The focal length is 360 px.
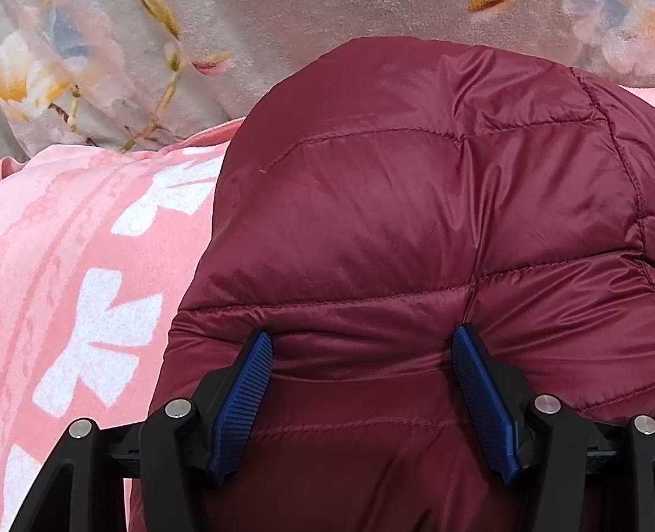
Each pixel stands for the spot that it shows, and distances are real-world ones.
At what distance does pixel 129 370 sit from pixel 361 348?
0.483ft

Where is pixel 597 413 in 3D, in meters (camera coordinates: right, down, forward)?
(0.074, 0.044, 0.074)

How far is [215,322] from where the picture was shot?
12.0 centimetres

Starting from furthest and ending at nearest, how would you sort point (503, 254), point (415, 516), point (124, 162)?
point (124, 162), point (503, 254), point (415, 516)

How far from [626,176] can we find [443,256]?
7.5 cm

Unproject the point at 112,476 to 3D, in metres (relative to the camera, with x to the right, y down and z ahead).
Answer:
(-0.053, 0.050, 0.064)

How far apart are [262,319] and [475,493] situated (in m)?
0.083

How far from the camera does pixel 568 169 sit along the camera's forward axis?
0.098m

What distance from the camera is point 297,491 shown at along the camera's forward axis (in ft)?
0.270

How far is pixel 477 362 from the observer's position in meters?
0.089

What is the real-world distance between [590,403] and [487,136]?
0.313 feet

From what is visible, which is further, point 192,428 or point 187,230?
point 187,230

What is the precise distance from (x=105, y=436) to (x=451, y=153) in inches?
5.29

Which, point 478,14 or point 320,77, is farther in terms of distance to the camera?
point 478,14

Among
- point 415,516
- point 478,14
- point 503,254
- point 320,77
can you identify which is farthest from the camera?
point 478,14

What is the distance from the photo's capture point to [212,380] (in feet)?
0.297

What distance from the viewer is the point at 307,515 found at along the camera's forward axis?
0.077 metres

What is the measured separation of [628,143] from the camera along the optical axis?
0.093 meters

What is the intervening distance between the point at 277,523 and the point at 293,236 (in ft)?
0.282

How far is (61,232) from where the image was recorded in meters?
0.259

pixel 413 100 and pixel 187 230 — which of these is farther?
pixel 187 230

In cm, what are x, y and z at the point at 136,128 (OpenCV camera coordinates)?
(-23.4, -16.1, 36.8)

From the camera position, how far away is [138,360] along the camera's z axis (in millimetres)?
183
